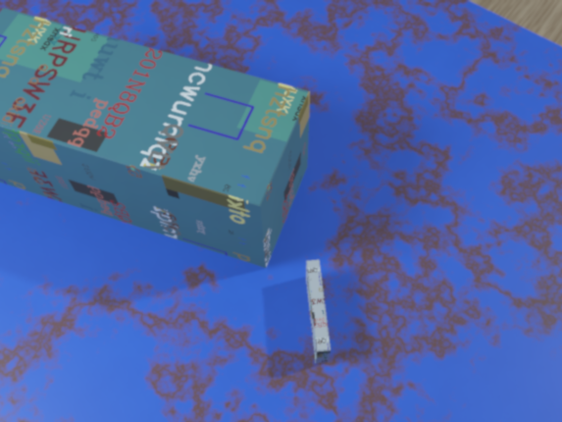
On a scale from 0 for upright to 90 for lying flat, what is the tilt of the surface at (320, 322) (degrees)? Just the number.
90

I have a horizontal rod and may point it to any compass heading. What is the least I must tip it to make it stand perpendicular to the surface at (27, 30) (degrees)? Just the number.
90

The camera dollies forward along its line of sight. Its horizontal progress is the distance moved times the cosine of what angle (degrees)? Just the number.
60

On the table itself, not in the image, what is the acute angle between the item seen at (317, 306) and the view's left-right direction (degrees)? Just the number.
85

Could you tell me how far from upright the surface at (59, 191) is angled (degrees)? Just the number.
0

